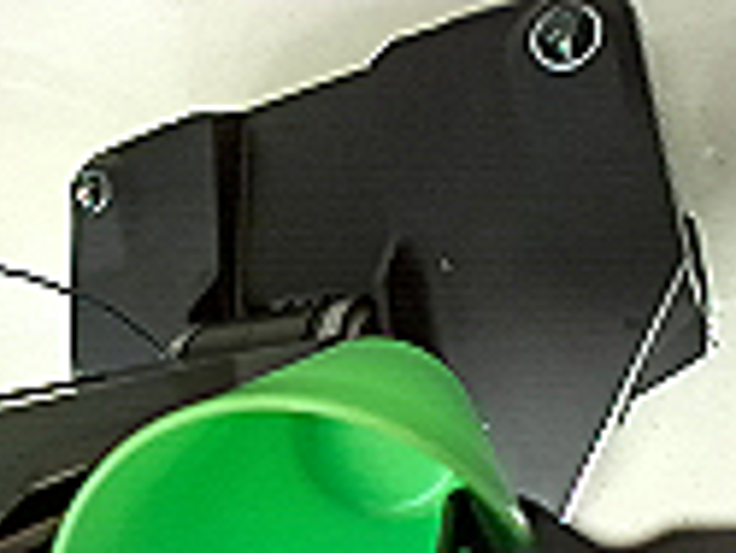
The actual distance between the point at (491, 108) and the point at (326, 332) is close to 22cm.
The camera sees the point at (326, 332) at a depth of 41cm.
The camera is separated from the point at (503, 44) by 43cm.
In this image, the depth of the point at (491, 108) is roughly 43cm.
